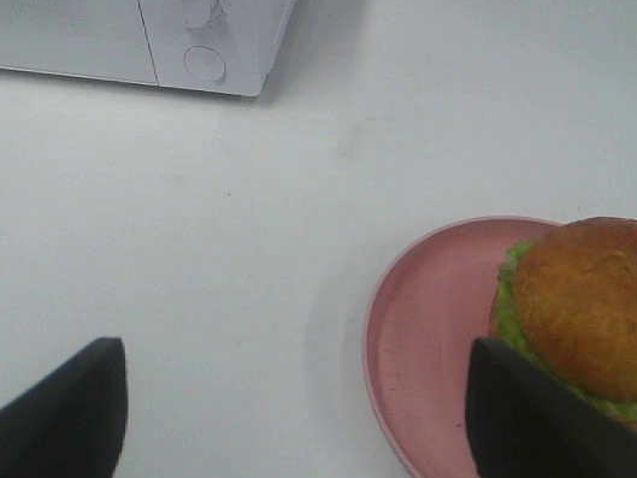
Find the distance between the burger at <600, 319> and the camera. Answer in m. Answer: 0.264 meters.
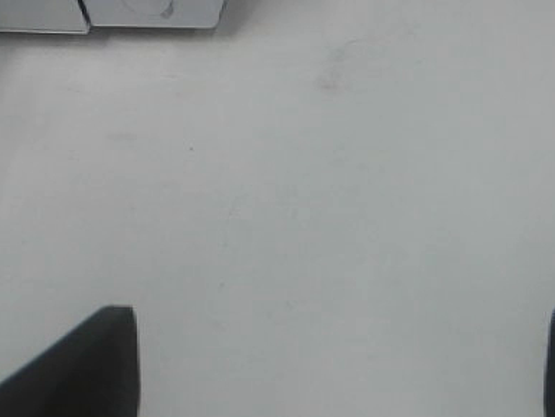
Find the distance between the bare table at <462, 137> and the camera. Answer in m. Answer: 0.452 meters.
